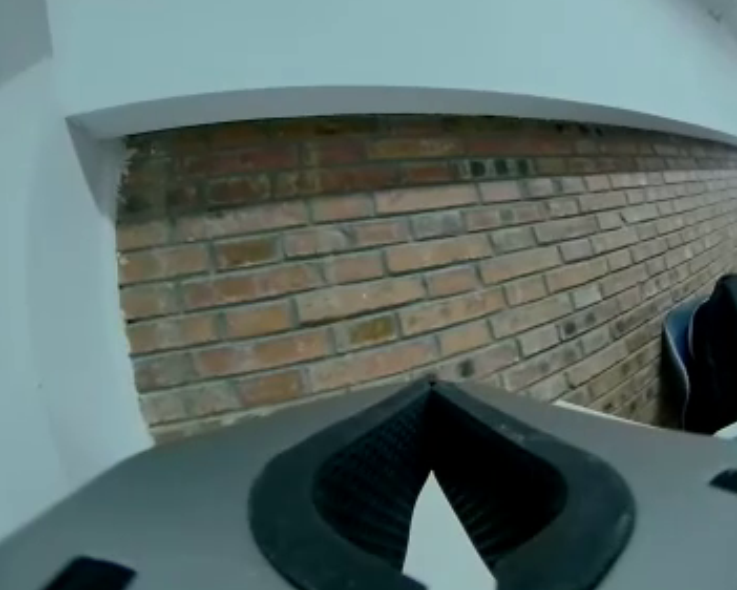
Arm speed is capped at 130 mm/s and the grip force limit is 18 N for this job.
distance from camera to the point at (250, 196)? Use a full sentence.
From the lens, the point at (250, 196) is about 56.6 cm away.
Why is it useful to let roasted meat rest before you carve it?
Resting lets the juices settle back through the meat, so less runs out when it is carved.
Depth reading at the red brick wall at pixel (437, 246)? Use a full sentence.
In this image, the depth of the red brick wall at pixel (437, 246) is roughly 63.0 cm.
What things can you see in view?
I can see a brick wall, white painted wall surfaces, my grey and black gripper, and part of what looks like a chair with something dark on it.
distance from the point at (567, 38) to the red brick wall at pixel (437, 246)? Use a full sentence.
The real-world distance between the point at (567, 38) and the red brick wall at pixel (437, 246) is approximately 70.1 cm.
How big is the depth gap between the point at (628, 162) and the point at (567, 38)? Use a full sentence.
The depth gap between the point at (567, 38) and the farther point at (628, 162) is 20.4 cm.
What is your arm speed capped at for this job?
My arm speed is capped at 130 mm/s.
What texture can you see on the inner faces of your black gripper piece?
The inner faces have a ridged, grid-like texture.
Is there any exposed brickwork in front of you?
Yes, there is.
